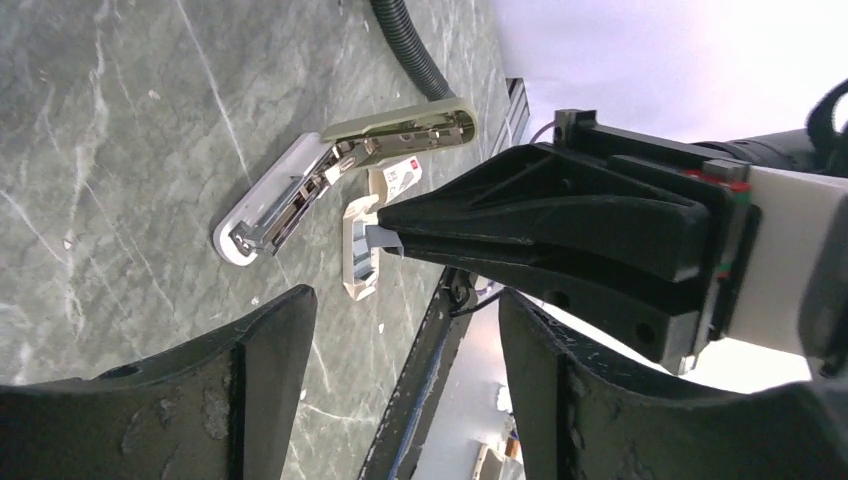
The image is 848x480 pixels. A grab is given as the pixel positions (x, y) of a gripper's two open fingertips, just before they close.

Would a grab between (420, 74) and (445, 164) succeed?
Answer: Yes

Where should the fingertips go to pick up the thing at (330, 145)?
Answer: [[275, 131], [325, 212]]

